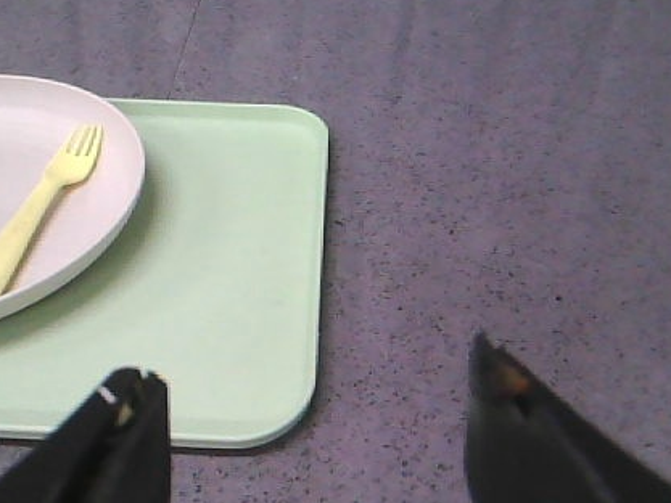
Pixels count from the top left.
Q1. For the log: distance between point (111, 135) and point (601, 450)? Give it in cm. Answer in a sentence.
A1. A string stretched from point (111, 135) to point (601, 450) would measure 43.7 centimetres.

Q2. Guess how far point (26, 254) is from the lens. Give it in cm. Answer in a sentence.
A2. The camera is separated from point (26, 254) by 42.4 centimetres.

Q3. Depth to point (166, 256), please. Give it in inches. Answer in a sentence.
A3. In camera coordinates, point (166, 256) has a depth of 16.9 inches.

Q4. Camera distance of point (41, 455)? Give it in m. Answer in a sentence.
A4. The depth of point (41, 455) is 0.087 metres.

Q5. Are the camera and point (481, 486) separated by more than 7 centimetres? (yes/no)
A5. Yes.

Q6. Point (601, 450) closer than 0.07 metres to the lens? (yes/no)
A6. No.

